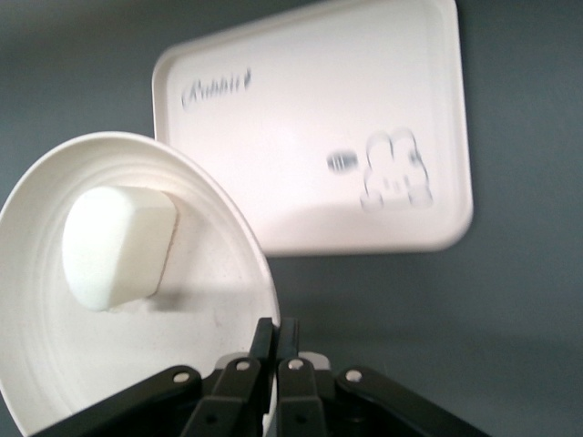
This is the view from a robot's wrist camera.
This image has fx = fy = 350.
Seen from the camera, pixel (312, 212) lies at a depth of 32.3 cm.
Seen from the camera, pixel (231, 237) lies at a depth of 16.8 cm.
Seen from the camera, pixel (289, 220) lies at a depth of 33.1 cm.
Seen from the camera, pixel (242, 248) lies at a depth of 16.5 cm.
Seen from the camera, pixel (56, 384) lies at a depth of 20.2 cm.
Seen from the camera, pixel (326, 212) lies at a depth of 31.8 cm.
